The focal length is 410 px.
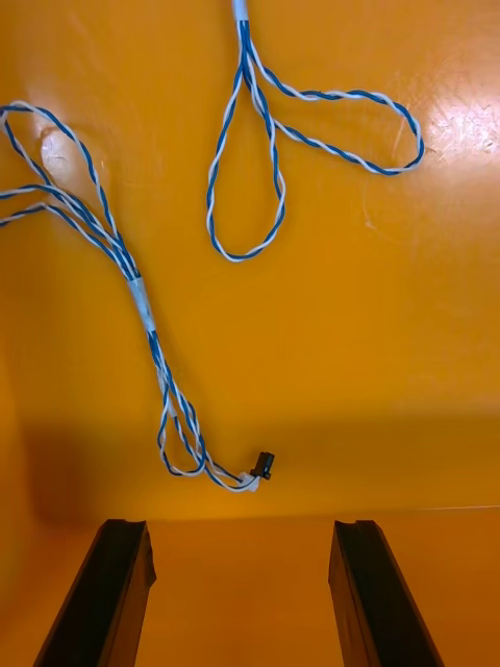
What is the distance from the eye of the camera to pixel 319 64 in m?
0.131

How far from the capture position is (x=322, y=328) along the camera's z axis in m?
0.157

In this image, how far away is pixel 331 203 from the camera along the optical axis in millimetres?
144

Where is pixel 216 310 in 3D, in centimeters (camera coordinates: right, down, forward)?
(-0.9, -0.9, 15.3)

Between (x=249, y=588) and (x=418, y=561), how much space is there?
6.6 cm

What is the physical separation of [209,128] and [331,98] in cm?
4.0

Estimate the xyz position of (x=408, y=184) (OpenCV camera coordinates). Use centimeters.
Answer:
(5.9, -5.2, 14.3)

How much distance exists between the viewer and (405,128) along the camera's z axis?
13.8 cm

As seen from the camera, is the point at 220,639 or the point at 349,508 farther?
the point at 349,508

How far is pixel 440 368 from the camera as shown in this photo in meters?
0.163

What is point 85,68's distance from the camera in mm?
130

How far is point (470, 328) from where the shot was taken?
0.520 ft

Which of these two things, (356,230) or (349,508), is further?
(349,508)

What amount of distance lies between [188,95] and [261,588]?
17.4 centimetres

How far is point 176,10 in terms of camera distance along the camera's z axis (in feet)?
0.414

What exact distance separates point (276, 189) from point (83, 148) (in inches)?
2.60

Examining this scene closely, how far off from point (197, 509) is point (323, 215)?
0.131 m

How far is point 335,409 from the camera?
0.166 metres

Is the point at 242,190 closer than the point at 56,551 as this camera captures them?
Yes

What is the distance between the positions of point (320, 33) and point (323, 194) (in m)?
0.049

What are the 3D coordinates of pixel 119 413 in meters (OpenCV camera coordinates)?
(-0.049, 0.032, 0.164)
